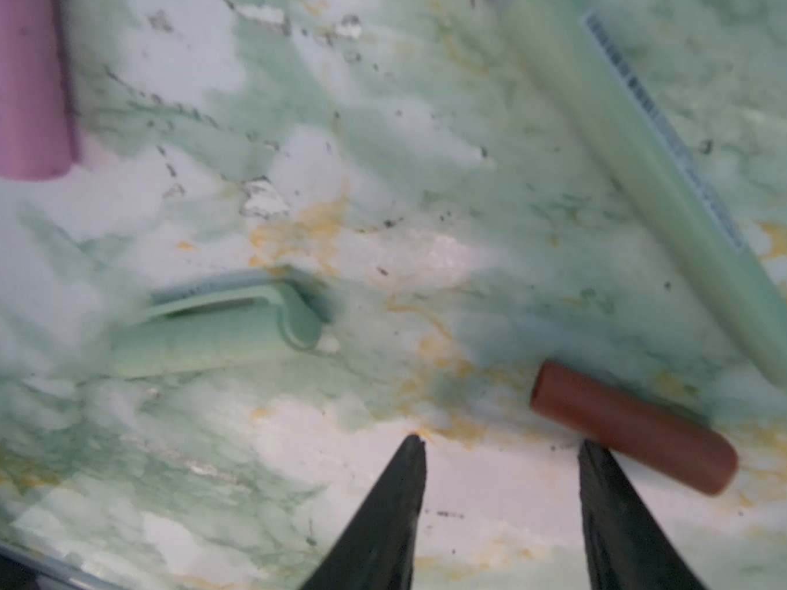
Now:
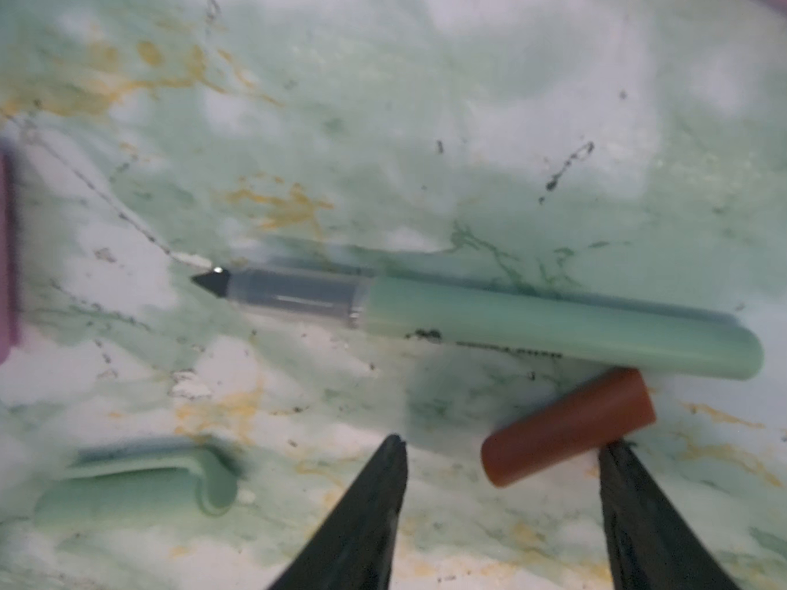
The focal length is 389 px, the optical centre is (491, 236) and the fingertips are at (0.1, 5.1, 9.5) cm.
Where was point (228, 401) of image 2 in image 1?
[308, 217]
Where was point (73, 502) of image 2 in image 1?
[147, 337]
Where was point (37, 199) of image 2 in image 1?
out of view
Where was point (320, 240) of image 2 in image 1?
out of view
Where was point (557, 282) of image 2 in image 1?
out of view
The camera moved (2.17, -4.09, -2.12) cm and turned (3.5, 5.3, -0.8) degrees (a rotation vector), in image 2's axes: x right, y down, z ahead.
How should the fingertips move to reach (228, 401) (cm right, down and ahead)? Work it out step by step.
In image 1: (308, 217)
Lens distortion: small
Without the rotation = (308, 217) rotated by (-3.5, -5.3, 0.8) degrees = (262, 238)
Shift in y = 238 - 401 = -163 px
Pixels from centre = 238 - 236 = 2 px
Depth = (focal length * move down - pixels from centre * move ahead) / shift = (389 * (-4.09) - 2 * (-2.12)) / (-163) = (-1591.01 - (-4.24)) / (-163) = -1586.77 / (-163) = 9.7 cm
Right of the camera ~ -6.7 cm
Down from the camera ~ 3.9 cm
Offset = (right, down, depth) - fingertips = (-6.7, 3.9, 9.7) - (0.1, 5.1, 9.5) = (-6.8, -1.2, 0.2) cm
Between the fingers? no
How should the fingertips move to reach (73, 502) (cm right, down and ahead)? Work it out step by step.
In image 1: (147, 337)
Lens distortion: small, but non-square pixels can throw off triangulation
Estimated depth ~ 10.9 cm
Right of the camera ~ -11.8 cm
Down from the camera ~ 7.0 cm
Offset = (right, down, depth) - fingertips = (-11.8, 7.0, 10.9) - (0.1, 5.1, 9.5) = (-11.9, 1.9, 1.4) cm
Between the fingers? no
